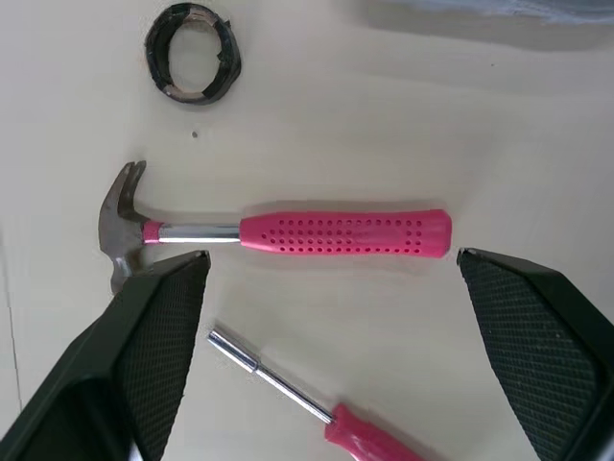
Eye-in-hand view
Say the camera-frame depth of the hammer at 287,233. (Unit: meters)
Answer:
0.193 m
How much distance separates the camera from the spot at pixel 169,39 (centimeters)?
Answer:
19.0 cm
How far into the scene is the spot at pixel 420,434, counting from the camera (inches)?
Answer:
8.6 in
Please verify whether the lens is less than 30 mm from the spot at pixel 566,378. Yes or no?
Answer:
No
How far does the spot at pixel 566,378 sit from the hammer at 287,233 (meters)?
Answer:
0.143 m
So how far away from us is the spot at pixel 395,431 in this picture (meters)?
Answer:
0.223 m
